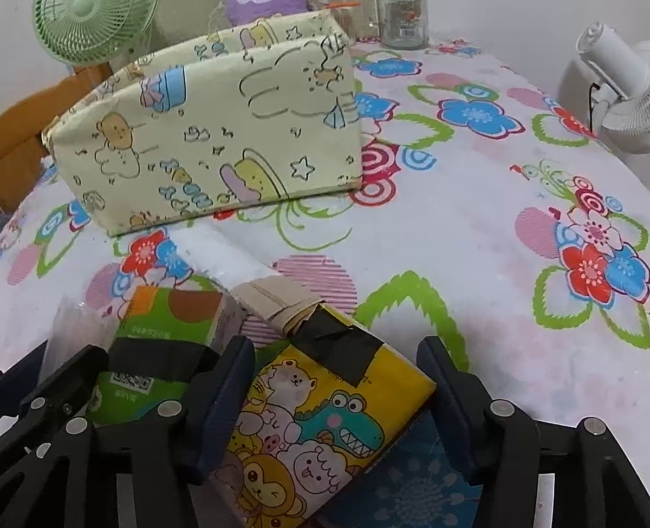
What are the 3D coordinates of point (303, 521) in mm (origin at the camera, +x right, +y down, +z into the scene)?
(-7, 78, 79)

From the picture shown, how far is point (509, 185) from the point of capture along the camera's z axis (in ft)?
0.623

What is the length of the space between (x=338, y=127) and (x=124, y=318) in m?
0.144

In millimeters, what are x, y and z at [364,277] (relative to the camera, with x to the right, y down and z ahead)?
(19, 7, 161)

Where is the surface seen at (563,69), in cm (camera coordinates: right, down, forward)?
(54.5, -44.7, 52.1)

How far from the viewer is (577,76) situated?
0.523 m

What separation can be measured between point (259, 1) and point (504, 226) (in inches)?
19.14

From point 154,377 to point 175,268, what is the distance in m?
0.087

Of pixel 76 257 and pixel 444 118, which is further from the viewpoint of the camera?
pixel 444 118

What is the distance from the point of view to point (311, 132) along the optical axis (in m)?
0.169

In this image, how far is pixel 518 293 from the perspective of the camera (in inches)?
5.52

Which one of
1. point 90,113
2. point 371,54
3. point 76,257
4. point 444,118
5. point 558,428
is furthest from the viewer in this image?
point 371,54

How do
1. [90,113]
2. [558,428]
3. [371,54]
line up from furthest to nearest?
[371,54] → [90,113] → [558,428]

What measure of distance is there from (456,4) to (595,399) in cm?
67.6

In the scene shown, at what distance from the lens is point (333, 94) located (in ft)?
0.501

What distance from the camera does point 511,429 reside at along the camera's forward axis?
63 millimetres

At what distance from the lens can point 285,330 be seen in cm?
11.5

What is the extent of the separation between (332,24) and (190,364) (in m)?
0.194

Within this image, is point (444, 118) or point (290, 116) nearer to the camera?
point (290, 116)

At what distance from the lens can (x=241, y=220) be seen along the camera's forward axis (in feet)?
0.664

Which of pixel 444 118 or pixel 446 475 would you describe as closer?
pixel 446 475

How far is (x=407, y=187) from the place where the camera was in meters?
0.200

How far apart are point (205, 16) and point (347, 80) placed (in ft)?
1.823
